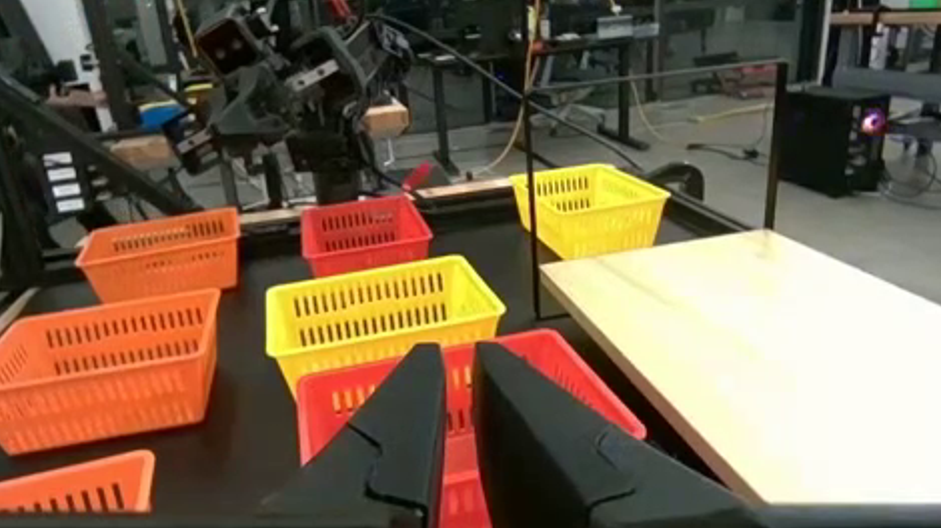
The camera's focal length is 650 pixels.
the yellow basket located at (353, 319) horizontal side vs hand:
left
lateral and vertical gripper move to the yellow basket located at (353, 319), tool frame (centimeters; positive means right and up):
(-6, -15)
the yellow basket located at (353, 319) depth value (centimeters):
50
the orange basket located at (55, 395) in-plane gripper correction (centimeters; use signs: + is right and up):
(-23, -15)
